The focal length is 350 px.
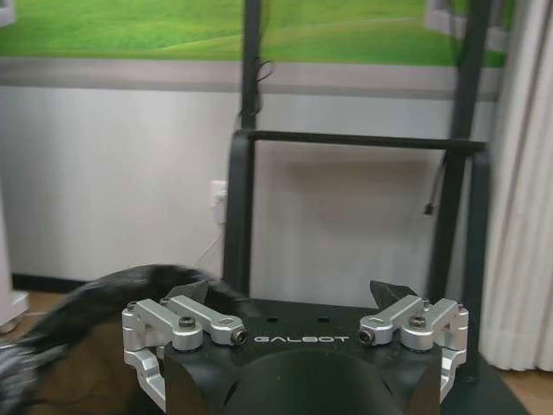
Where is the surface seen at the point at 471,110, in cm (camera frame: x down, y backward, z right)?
(-22.7, -80.3, 45.4)

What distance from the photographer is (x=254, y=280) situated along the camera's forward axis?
1.085 m

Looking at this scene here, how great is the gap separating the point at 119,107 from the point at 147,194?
10.76 inches

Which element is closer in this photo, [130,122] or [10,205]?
[130,122]

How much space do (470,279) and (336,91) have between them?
574mm

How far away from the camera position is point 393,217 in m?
1.000

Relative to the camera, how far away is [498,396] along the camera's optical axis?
699mm

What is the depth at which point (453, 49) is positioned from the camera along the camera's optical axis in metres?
0.893

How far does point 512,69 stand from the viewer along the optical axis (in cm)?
79.7

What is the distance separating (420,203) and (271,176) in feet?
1.425

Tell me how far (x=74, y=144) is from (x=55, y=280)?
0.477m

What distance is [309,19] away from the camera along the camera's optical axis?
0.916 meters

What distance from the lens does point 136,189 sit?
107.2 centimetres

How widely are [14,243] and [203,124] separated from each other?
0.795m

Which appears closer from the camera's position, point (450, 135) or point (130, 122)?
point (450, 135)

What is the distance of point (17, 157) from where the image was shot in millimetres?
1095

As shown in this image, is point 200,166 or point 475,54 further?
point 200,166

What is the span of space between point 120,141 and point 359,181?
0.727m

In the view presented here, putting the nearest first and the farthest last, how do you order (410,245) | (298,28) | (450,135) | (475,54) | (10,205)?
(475,54), (450,135), (298,28), (410,245), (10,205)

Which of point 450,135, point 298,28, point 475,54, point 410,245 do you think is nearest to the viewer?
point 475,54

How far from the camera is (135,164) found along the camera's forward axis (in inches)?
41.56

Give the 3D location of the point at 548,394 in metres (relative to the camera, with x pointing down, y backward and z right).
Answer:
(0.452, -0.838, 0.657)

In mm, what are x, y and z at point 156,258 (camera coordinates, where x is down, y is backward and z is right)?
(164, -1109, -391)
